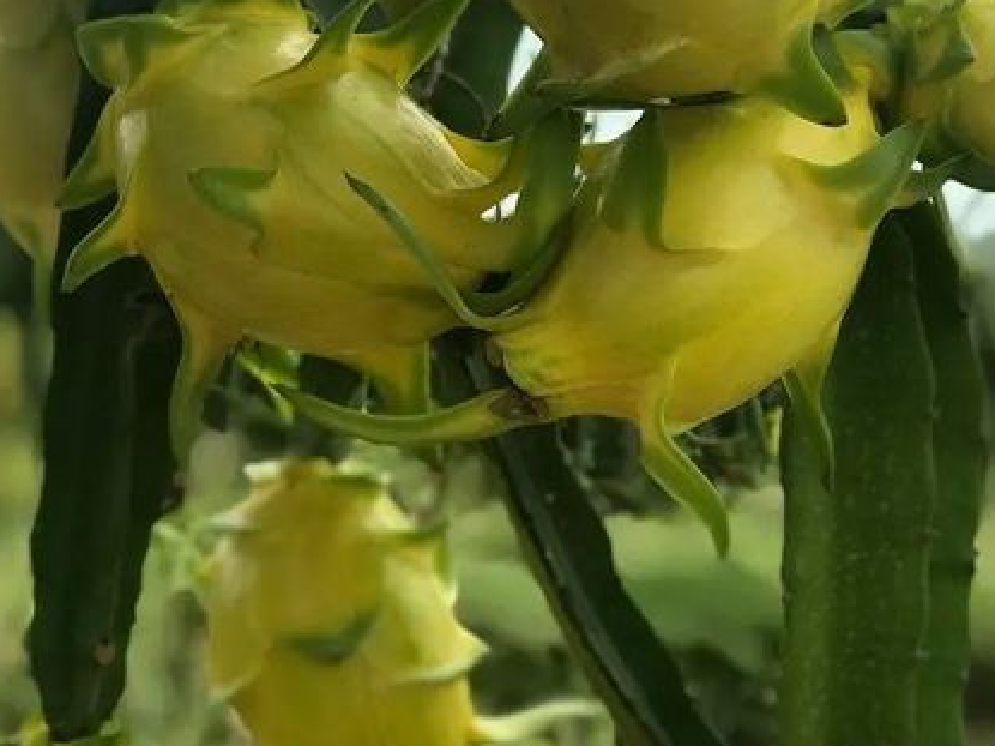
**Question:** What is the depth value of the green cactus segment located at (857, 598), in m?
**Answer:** approximately 0.866 m

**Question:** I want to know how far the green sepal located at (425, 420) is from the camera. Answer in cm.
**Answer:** approximately 72.4 cm

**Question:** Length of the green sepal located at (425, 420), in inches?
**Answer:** approximately 2.4 in

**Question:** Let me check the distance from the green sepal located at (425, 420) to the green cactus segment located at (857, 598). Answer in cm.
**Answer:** approximately 19.7 cm

